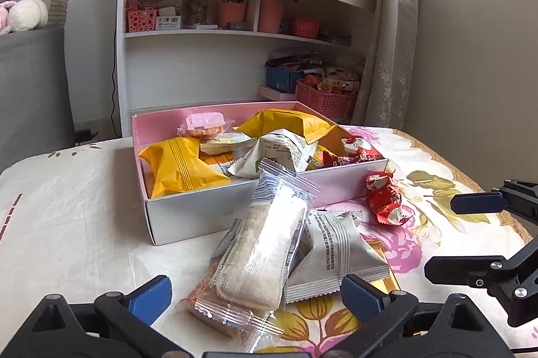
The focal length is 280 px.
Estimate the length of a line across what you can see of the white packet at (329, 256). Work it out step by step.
True size ≈ 5.9 cm
Opposite edges: (317, 210), (338, 290)
Size in pixels = √((338 - 317)² + (290 - 210)²) = 83 px
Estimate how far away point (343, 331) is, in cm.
16.9
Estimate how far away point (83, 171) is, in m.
0.281
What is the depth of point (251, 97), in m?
1.257
